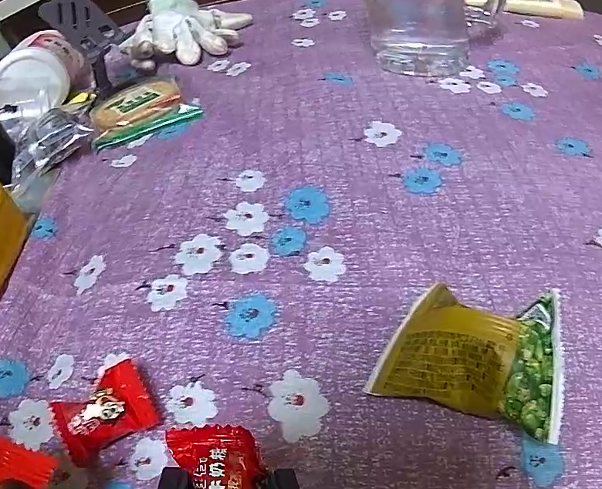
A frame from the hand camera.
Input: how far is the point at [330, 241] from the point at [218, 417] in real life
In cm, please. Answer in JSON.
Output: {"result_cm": 9.7}
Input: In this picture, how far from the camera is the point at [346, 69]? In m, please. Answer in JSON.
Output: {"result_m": 0.366}
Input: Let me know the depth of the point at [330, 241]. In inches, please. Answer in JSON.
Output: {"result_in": 8.7}
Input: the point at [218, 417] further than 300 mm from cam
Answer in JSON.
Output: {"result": false}
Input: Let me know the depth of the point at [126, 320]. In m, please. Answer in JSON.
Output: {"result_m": 0.201}
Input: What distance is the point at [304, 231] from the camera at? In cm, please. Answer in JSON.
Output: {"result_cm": 23.0}
